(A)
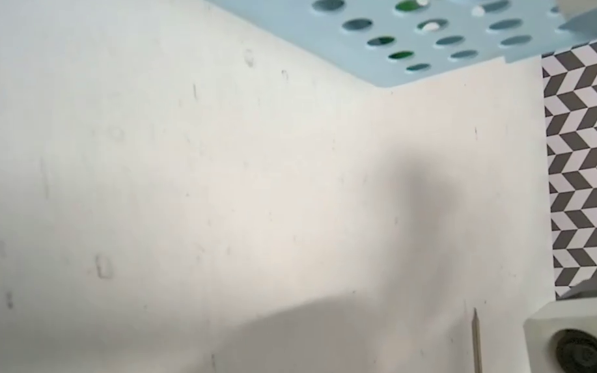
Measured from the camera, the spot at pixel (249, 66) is 126 millimeters away.
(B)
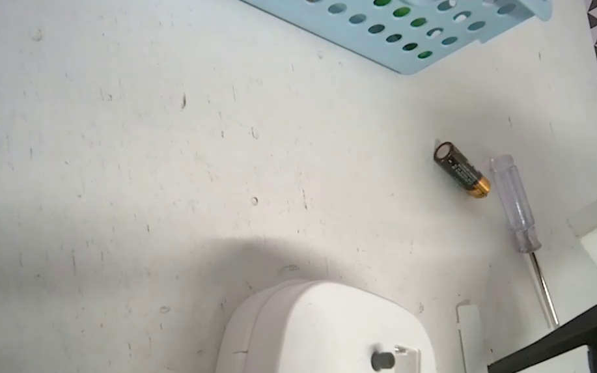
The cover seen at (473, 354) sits 291 millimeters from the camera.
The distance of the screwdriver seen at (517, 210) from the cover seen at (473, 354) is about 122 millimeters.
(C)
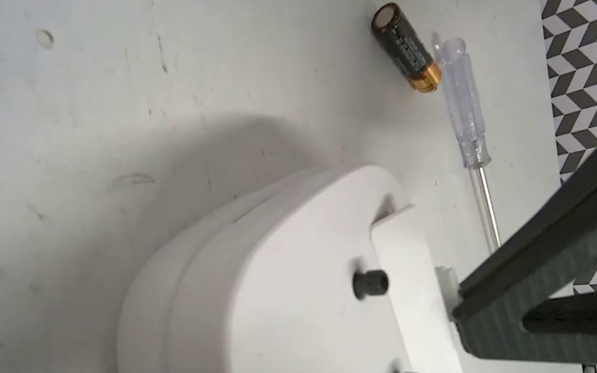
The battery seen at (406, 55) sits 230 millimeters from the camera.
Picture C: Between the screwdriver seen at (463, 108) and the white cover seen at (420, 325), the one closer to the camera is the white cover.
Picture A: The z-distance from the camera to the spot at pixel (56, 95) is 79 millimeters.
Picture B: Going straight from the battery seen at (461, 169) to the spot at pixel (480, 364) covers 123 millimeters.
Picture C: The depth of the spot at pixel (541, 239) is 126 millimeters.
